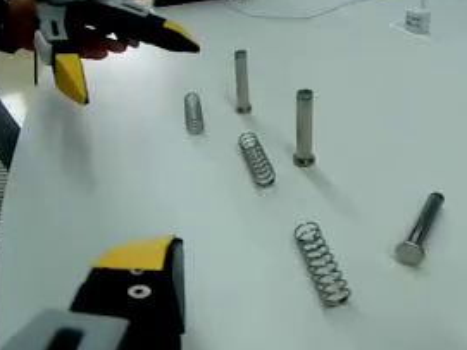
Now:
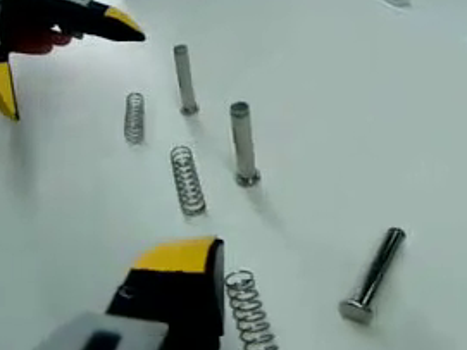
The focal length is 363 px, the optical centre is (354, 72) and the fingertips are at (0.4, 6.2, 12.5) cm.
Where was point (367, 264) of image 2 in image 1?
[414, 221]
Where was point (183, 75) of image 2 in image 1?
[241, 77]
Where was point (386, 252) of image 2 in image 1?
[430, 209]
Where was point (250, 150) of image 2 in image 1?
[309, 134]
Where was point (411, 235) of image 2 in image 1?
[448, 199]
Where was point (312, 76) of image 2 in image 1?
[350, 86]
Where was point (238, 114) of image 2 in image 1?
[304, 98]
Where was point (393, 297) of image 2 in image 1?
[438, 245]
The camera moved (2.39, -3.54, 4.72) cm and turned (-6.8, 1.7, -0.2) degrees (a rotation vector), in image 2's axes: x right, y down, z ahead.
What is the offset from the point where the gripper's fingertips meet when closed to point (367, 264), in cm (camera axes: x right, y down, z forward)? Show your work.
Same point in image 1: (414, 221)
Lens distortion: too large to triangulate
Depth: about 17.9 cm
Right of the camera: about 0.7 cm
Down from the camera: about 10.5 cm
From the fingertips = (right, down, depth) - fingertips = (0.7, 10.5, 17.9) - (0.4, 6.2, 12.5) = (0.3, 4.3, 5.4) cm
If I closed now, would that point be between the fingertips? no
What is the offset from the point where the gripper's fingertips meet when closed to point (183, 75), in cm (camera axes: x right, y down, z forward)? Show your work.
Same point in image 1: (241, 77)
Lens distortion: too large to triangulate
Depth: about 26.2 cm
Right of the camera: about -13.3 cm
Down from the camera: about 0.2 cm
From the fingertips = (right, down, depth) - fingertips = (-13.3, 0.2, 26.2) - (0.4, 6.2, 12.5) = (-13.7, -6.0, 13.7) cm
If I closed now, would that point be between the fingertips? no
